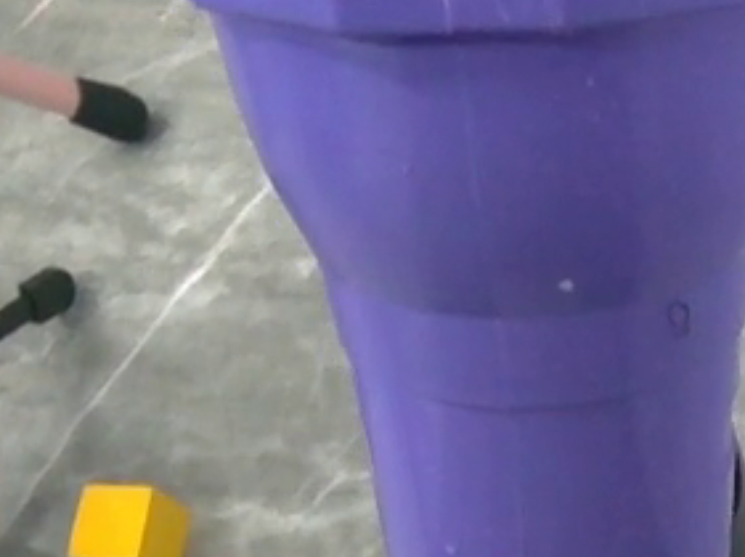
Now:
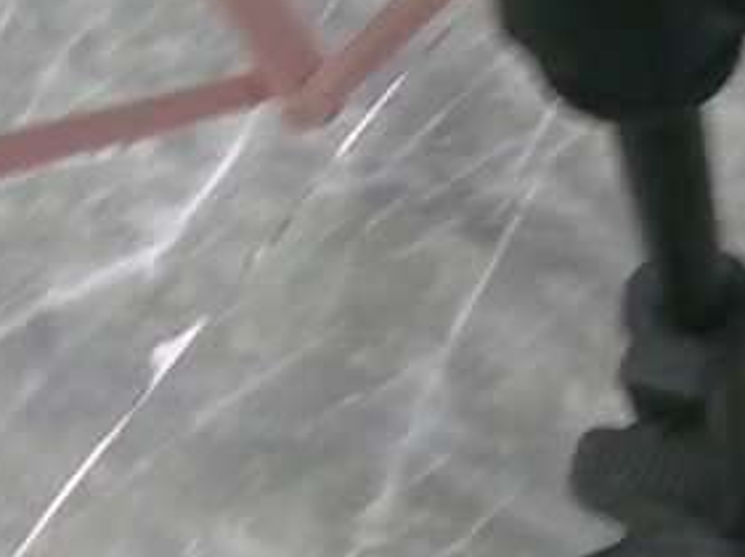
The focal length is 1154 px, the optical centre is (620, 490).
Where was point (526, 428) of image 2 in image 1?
out of view
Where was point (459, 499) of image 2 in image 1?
out of view
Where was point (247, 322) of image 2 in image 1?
out of view
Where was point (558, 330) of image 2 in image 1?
out of view
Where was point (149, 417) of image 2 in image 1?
out of view
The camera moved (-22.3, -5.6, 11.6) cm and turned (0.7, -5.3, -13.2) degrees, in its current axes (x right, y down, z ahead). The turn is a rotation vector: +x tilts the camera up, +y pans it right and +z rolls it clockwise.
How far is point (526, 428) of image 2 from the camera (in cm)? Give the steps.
Same point in image 1: out of view, so can't triangulate
Depth by eye ≈ 33.4 cm
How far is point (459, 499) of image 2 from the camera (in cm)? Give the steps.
Same point in image 1: out of view, so can't triangulate
Depth by eye ≈ 32.9 cm
